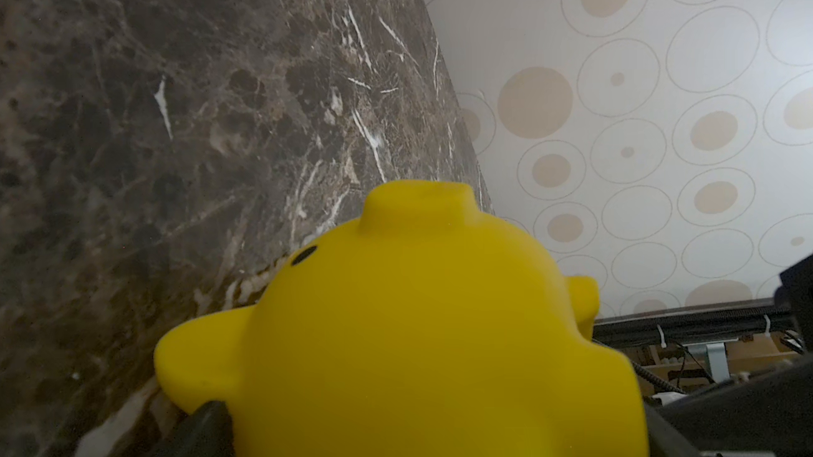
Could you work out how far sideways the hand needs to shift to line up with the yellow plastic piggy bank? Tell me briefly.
0.003 metres to the right, roughly.

